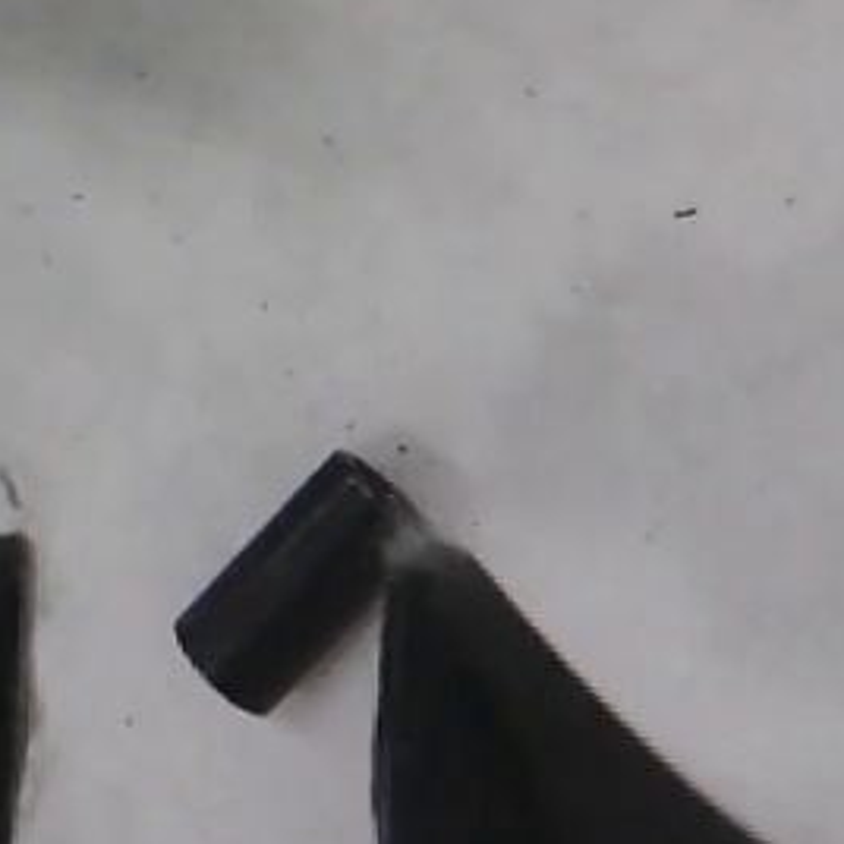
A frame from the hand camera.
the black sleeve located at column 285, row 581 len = 4 cm
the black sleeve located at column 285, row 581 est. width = 2 cm
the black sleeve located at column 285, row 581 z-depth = 20 cm
